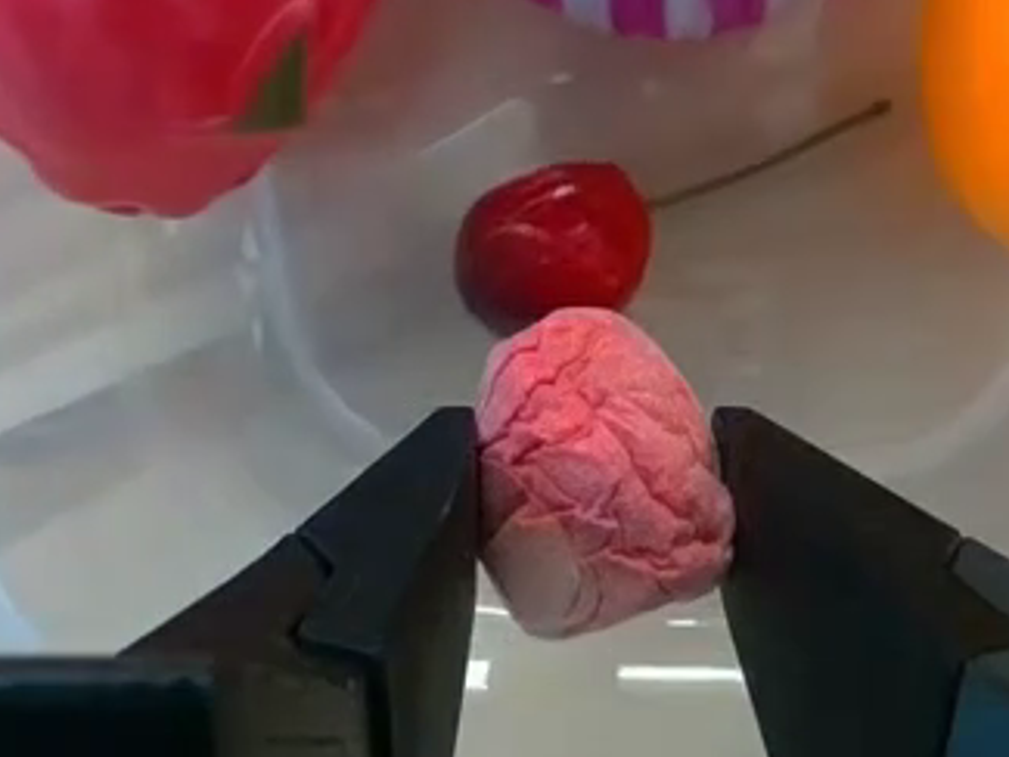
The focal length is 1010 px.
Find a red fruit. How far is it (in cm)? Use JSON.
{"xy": [557, 228], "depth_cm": 11.2}
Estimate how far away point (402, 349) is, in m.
0.139
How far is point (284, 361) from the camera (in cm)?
14.2
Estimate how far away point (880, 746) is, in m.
0.068
